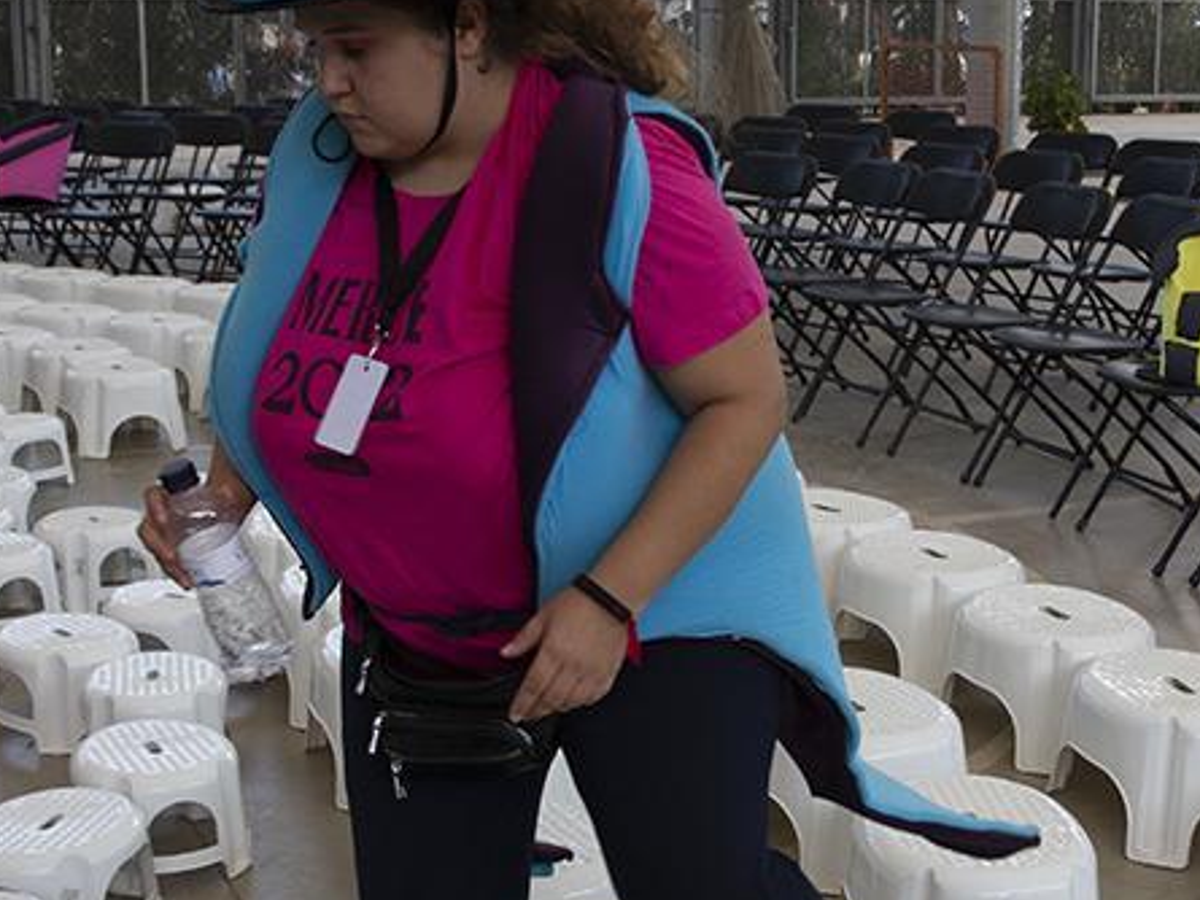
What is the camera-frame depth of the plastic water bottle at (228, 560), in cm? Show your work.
Edge pixels: (171, 459), (271, 679)
Physical span parallel to the image plane ≈ 31.0 cm
Apparent span = √((271 − 171)² + (679 − 459)²) = 242 px
Focal length ≈ 2110 px
Depth = focal length × physical span / apparent span = 2110 × 31.0 / 242 = 270.3 cm
